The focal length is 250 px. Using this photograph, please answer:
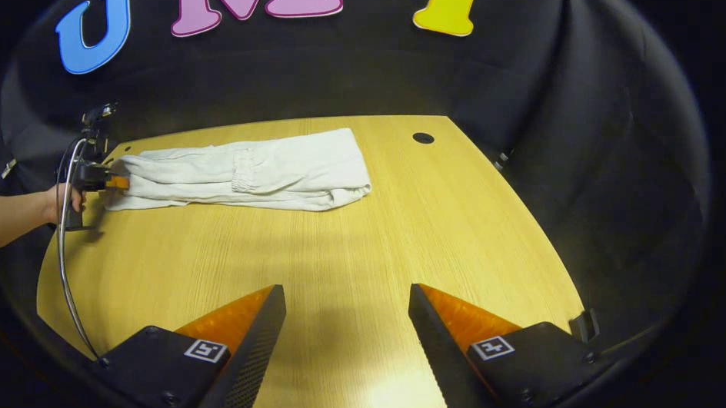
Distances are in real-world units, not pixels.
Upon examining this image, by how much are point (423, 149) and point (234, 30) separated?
52.5 cm

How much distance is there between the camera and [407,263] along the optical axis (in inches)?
13.66

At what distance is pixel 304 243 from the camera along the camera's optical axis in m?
0.365

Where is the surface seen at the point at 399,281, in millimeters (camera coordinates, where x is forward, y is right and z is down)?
(327, 52, 123)

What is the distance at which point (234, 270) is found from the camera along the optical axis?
318mm

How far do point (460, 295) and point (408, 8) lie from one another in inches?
23.65

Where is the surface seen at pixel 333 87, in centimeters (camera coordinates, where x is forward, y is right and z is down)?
(53.4, -6.8, -31.8)

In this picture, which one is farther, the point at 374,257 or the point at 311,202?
the point at 311,202

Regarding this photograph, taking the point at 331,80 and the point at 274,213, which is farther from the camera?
the point at 331,80

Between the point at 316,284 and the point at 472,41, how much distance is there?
66.7 cm

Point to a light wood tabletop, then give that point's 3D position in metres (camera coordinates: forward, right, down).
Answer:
[343,263], at (0.344, -0.027, 0.098)

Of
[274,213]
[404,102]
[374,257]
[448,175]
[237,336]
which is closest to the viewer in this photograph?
[237,336]

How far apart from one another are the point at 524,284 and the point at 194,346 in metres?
0.414

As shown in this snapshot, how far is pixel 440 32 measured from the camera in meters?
0.407

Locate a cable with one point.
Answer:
(61, 240)

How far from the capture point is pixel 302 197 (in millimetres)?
425

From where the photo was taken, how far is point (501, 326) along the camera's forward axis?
9.0 cm

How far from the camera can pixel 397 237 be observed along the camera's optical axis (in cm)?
38.1

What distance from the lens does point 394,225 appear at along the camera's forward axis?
39.8 centimetres
